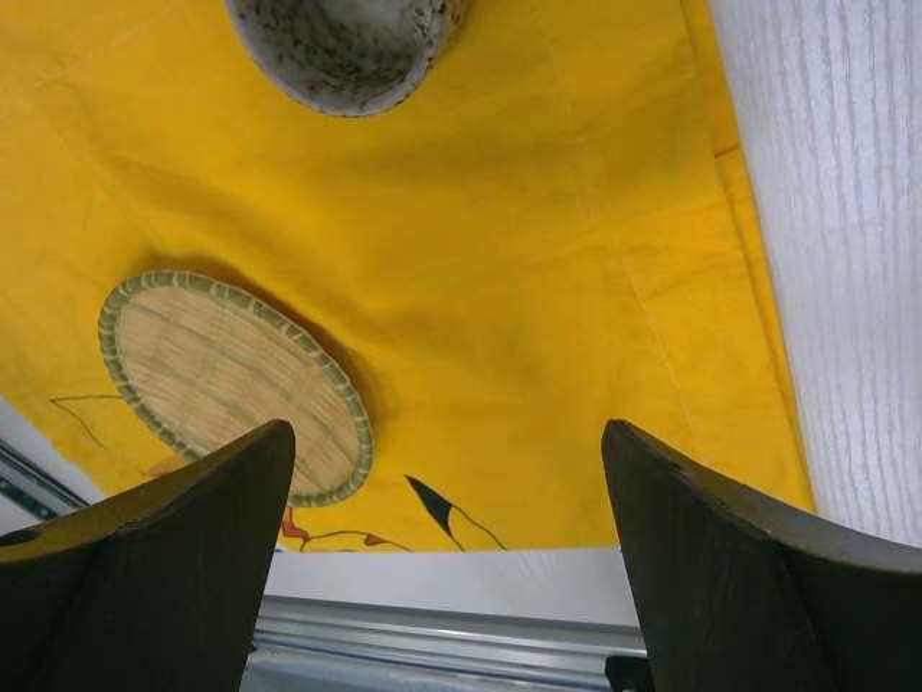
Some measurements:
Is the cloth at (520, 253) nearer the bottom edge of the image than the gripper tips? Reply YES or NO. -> NO
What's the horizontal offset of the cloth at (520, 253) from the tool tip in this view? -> 2.9 cm right
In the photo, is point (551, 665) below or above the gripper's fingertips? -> below
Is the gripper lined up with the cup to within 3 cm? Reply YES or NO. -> NO
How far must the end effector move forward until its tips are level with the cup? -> around 13.1 cm
